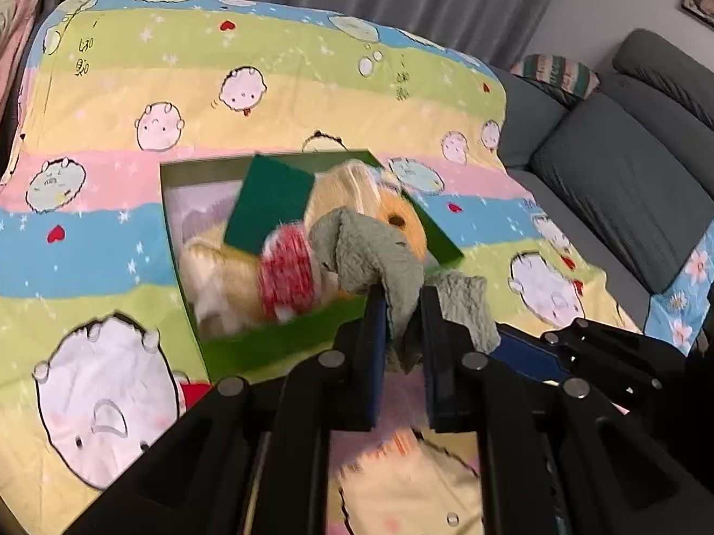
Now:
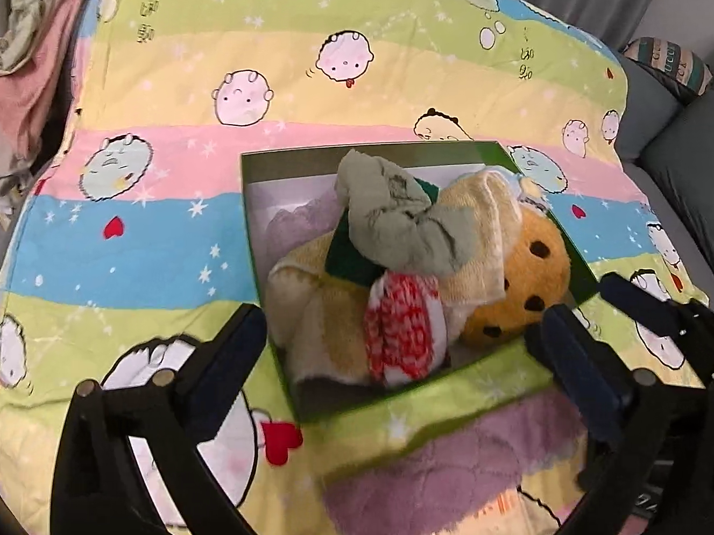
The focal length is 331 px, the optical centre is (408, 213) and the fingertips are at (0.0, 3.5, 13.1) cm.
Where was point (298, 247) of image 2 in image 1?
[206, 232]
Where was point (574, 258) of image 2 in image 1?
[433, 230]
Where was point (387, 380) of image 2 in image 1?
[279, 318]
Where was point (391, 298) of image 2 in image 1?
[283, 247]
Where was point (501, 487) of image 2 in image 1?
[394, 428]
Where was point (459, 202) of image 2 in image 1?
[331, 188]
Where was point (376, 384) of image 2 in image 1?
[270, 323]
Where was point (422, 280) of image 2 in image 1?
[305, 236]
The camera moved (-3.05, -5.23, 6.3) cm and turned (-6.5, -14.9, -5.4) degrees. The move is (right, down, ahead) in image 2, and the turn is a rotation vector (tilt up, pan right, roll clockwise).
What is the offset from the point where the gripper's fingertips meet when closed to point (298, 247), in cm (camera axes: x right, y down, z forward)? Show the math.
Match in image 1: (206, 232)
Lens distortion: significant, but it mostly cancels in the depth
Without the rotation = (206, 232) rotated by (6.5, 14.9, 5.4) degrees = (310, 181)
Disparity in y = 181 - 247 = -66 px
Pixels from centre = 181 - 213 = -32 px
Depth = (focal length * move down - pixels from centre * move ahead) / disparity = (331 * (-5.23) - (-32) * 6.3) / (-66) = (-1731.13 - (-201.6)) / (-66) = -1529.53 / (-66) = 23.2 cm
Right of the camera: about -8.0 cm
Down from the camera: about 2.5 cm
Offset = (right, down, depth) - fingertips = (-8.0, 2.5, 23.2) - (0.0, 3.5, 13.1) = (-8.0, -1.0, 10.1) cm
Between the fingers? no
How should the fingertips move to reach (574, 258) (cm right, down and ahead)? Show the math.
Match in image 1: (433, 230)
Lens distortion: too large to triangulate
Depth: about 28.3 cm
Right of the camera: about 15.7 cm
Down from the camera: about 4.3 cm
Offset = (right, down, depth) - fingertips = (15.7, 4.3, 28.3) - (0.0, 3.5, 13.1) = (15.7, 0.8, 15.2) cm
Between the fingers? no
